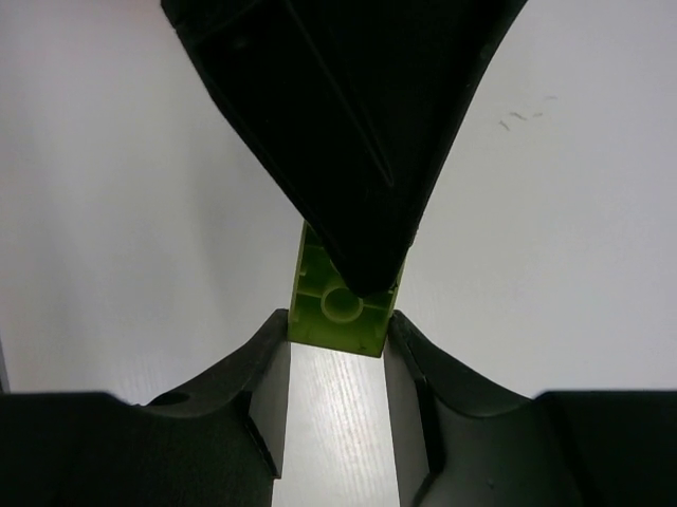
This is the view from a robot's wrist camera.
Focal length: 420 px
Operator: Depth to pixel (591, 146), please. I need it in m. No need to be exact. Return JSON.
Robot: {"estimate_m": 0.40}
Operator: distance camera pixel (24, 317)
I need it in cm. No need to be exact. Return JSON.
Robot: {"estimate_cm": 34}
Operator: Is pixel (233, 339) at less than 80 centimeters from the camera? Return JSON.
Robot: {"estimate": true}
